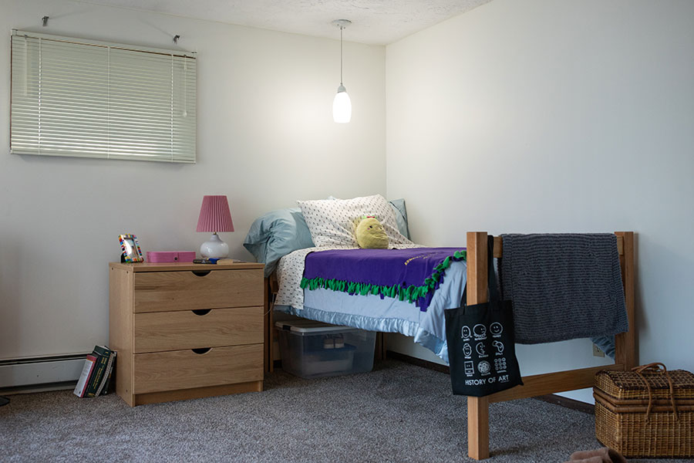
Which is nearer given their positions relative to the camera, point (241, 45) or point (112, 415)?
point (112, 415)

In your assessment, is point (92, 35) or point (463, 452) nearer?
point (463, 452)

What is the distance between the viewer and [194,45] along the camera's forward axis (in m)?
3.69

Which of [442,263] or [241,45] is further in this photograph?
[241,45]

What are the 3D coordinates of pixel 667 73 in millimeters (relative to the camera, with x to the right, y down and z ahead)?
(1278, -629, 2514)

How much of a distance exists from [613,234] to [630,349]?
0.48 meters

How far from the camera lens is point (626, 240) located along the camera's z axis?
8.55 feet

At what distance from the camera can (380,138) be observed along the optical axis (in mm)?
4293

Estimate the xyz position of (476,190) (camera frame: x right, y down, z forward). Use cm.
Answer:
(72, -22, 349)

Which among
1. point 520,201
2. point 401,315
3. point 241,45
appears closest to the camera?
point 401,315

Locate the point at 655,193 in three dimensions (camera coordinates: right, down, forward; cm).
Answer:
(125, -15, 255)

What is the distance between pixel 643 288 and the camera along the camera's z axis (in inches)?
103

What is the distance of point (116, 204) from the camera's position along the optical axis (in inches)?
136

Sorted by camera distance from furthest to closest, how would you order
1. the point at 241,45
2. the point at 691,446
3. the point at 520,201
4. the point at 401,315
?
the point at 241,45 → the point at 520,201 → the point at 401,315 → the point at 691,446

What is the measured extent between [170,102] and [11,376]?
1.67 meters

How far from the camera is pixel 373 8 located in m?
3.55

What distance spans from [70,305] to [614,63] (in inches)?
115

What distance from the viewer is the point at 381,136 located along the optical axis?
429cm

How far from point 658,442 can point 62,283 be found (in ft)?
9.39

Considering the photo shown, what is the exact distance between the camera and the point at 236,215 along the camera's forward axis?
3.79 metres

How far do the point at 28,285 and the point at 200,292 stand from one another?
95 cm

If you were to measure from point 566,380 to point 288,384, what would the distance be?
1.49 meters

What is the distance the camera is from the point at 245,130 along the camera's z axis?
383 centimetres
